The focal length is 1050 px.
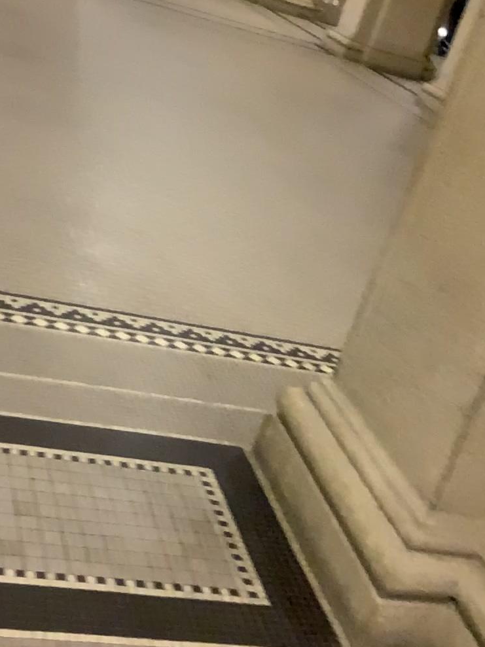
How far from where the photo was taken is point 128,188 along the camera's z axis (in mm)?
4424

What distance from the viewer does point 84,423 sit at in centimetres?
254

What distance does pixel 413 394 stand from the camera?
2.19 m

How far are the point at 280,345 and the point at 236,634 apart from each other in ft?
4.59

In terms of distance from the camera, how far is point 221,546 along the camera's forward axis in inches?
89.3

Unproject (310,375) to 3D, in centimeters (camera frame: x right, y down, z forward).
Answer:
(17, 13, 272)

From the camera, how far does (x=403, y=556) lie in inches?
83.1

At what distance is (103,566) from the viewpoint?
208 cm

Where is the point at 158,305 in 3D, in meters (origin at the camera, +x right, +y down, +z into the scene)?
(-0.27, -0.06, 3.36)

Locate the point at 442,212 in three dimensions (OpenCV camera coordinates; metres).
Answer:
(0.41, -0.23, 2.17)

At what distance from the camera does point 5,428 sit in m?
2.40

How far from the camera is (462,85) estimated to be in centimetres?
216

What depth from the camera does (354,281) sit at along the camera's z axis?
13.9 feet
